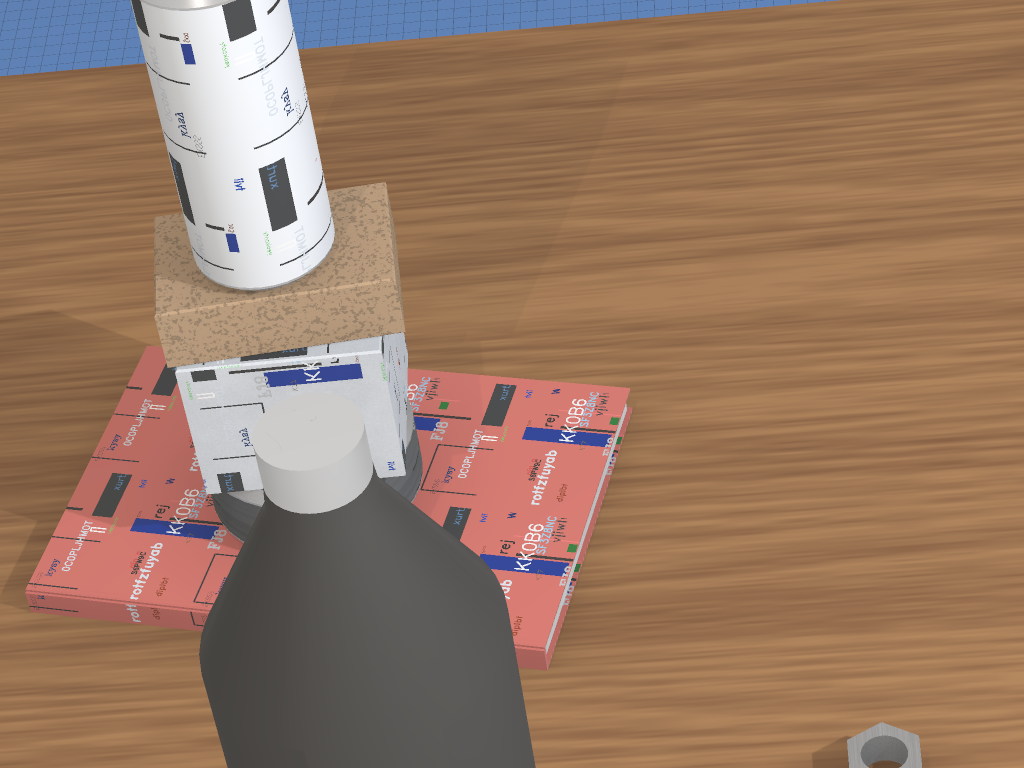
Q1. If I'm looking through this camera, how far away is the box seen at [291, 310] in cm?
A1. 112.4 centimetres

Q2. For my depth test, please say which of the point at [253, 248] and the point at [385, 641] is the farther object.
A2. the point at [253, 248]

Q3. Distance of the point at [385, 641] relative to the point at [383, 188] in cm?
A3. 36.6 centimetres

Q4. How far does the point at [465, 526] lie from the point of view of this shot in cm?
A4. 120.1 centimetres

Q5. Which sits closer to the camera, the point at [444, 531] or the point at [408, 329], in this frame?
A5. the point at [444, 531]

Q6. Say the depth of the point at [129, 543]. Use cm.
A6. 121.6 centimetres

Q7. Distance of the point at [129, 543] relative to the box seen at [291, 310] in cm?
A7. 14.7 centimetres

